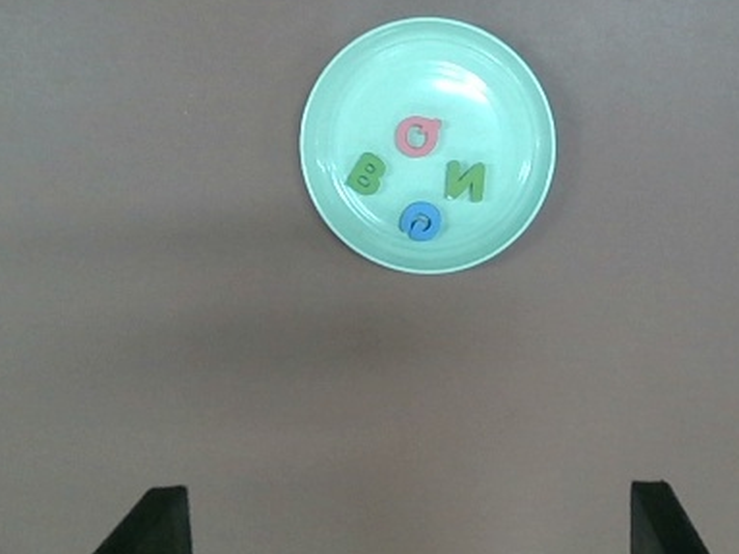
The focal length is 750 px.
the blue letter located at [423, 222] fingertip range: 44 cm
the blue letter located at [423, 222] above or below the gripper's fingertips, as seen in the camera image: above
